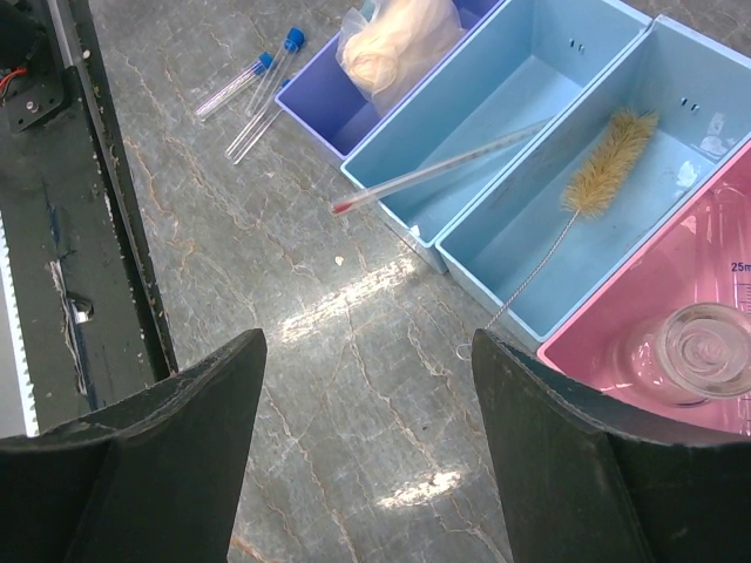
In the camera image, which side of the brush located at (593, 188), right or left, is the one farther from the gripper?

Right

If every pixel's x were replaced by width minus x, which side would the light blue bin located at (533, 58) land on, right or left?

Left

